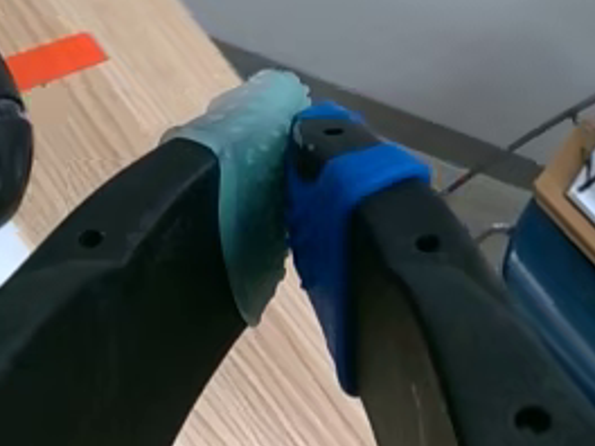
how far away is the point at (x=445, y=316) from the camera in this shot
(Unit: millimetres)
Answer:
78 millimetres, roughly.
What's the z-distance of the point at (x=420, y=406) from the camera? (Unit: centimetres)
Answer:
Roughly 7.9 centimetres from the viewpoint.
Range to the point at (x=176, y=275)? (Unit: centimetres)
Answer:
Roughly 10.0 centimetres from the viewpoint.
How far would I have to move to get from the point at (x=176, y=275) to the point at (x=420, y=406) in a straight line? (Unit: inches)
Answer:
I'd say 1.3 inches.
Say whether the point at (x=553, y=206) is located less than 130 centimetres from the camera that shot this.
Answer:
yes
